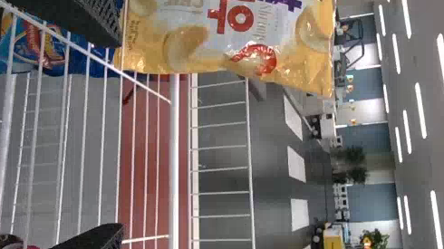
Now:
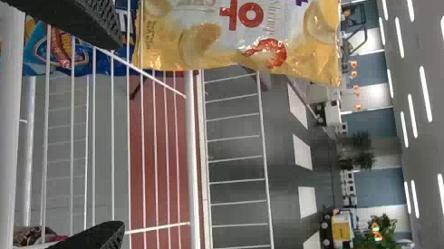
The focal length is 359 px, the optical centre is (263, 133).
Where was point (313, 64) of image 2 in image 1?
[304, 73]
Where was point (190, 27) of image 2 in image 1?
[176, 28]
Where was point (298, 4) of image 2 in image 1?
[290, 9]
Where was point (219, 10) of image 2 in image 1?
[207, 12]
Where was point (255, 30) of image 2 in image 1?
[244, 34]
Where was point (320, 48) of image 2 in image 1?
[312, 56]
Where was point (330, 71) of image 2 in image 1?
[322, 81]
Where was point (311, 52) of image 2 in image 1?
[302, 59]
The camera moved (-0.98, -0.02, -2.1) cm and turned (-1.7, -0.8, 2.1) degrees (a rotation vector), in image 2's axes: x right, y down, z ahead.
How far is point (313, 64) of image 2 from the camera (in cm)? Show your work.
Match in image 1: (304, 73)
Lens distortion: small
With the camera's turn undone = (304, 73) rotated by (1.7, 0.8, -2.1) degrees = (307, 60)
Parallax in x = 307 - 313 = -6 px, too small to triangulate
Estimated depth ≈ 41.0 cm
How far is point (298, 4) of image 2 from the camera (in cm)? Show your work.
Match in image 1: (290, 9)
Lens distortion: small
With the camera's turn undone = (290, 9) rotated by (1.7, 0.8, -2.1) degrees = (291, -4)
Parallax in y = -4 - 4 = -8 px, too small to triangulate
Estimated depth ≈ 40.0 cm
